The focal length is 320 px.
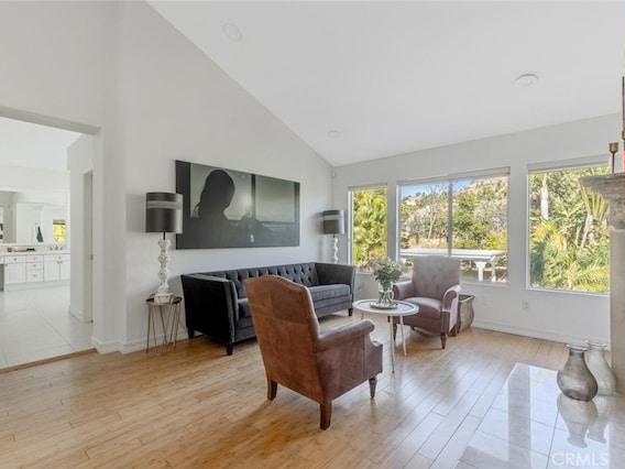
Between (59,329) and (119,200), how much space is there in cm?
211

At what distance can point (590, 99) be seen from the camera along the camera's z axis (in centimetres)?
352

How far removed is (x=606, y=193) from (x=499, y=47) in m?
2.20

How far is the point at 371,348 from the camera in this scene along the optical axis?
95.5 inches

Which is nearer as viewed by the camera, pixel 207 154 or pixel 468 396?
pixel 468 396

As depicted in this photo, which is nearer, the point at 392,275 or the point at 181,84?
the point at 392,275

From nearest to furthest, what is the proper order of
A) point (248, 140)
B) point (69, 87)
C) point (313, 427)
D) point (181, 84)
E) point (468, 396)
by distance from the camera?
point (313, 427), point (468, 396), point (69, 87), point (181, 84), point (248, 140)

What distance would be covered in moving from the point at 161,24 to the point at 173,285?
3.06 metres

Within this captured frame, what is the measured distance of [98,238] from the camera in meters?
3.45

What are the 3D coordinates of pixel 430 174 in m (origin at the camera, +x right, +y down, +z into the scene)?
(1.81, -0.92, 5.02)

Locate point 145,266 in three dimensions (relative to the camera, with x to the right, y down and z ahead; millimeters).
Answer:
(-1900, 370, 3570)

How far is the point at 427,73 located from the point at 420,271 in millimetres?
2461

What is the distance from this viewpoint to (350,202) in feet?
20.0

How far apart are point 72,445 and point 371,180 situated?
508cm

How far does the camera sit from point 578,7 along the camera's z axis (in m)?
2.59

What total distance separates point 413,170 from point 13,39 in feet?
16.4

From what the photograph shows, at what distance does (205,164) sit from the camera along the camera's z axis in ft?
13.6

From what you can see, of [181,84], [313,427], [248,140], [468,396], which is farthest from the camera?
[248,140]

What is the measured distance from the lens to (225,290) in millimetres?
3319

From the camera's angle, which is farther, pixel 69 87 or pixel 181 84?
pixel 181 84

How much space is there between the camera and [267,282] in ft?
7.00

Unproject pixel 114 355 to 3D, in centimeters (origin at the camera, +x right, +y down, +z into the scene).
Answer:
(-212, 129, 334)

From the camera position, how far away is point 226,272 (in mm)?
4204
